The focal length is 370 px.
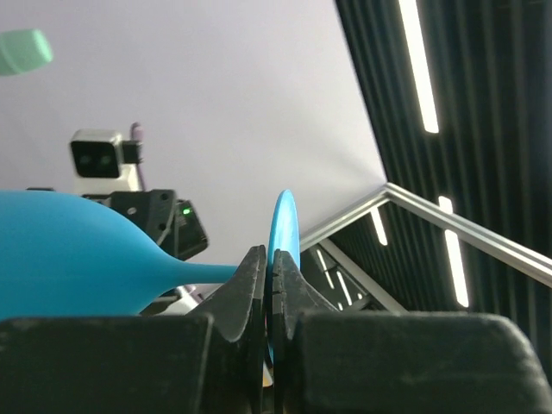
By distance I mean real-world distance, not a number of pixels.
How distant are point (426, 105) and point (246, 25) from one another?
2.02 metres

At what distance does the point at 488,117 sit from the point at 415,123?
0.66m

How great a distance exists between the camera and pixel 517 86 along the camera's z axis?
188.1 centimetres

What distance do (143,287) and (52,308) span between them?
36 mm

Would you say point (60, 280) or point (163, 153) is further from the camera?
point (163, 153)

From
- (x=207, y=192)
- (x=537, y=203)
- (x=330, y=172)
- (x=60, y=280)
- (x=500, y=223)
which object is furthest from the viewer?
(x=500, y=223)

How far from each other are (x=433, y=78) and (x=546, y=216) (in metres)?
1.05

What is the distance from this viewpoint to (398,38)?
97.93 inches

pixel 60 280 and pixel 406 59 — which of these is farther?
pixel 406 59

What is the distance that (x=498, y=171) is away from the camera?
225.1cm

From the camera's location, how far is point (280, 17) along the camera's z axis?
775 mm

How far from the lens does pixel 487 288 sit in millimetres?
2986

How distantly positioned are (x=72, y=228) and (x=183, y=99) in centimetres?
65.2

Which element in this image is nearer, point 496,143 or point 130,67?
point 130,67

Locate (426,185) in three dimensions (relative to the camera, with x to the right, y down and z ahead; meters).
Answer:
(1.208, -0.170, 2.997)

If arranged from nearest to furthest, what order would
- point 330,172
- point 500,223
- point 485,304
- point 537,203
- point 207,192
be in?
point 207,192 → point 330,172 → point 537,203 → point 500,223 → point 485,304

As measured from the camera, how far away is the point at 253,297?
9.1 cm

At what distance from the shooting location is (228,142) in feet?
2.71

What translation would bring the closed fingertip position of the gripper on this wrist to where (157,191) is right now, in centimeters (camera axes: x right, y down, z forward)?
(-10.5, -3.3, 19.3)

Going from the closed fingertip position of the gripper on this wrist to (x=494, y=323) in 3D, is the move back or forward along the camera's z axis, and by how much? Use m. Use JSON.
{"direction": "back", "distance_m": 0.114}

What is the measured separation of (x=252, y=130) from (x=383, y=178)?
407mm

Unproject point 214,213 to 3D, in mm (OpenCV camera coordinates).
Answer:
(-144, 15, 871)

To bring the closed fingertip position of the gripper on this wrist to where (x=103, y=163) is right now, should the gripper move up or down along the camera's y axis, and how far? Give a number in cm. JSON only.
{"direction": "up", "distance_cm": 6.0}

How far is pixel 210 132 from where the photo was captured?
80.3cm

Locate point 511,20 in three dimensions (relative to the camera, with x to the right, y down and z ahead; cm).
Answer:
(110.7, -88.1, 174.7)

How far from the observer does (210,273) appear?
0.16 meters

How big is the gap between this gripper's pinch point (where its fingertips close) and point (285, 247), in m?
0.008
